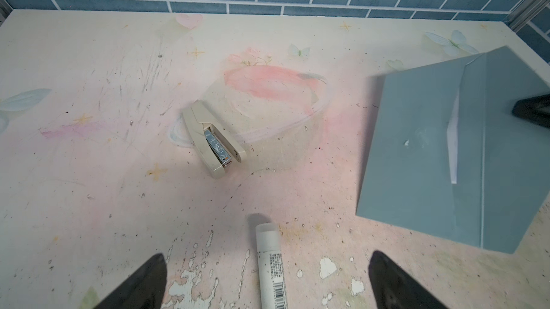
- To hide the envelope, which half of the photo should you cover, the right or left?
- Right
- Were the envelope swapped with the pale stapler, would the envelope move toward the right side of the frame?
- No
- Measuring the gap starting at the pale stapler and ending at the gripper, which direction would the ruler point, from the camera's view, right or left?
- Right
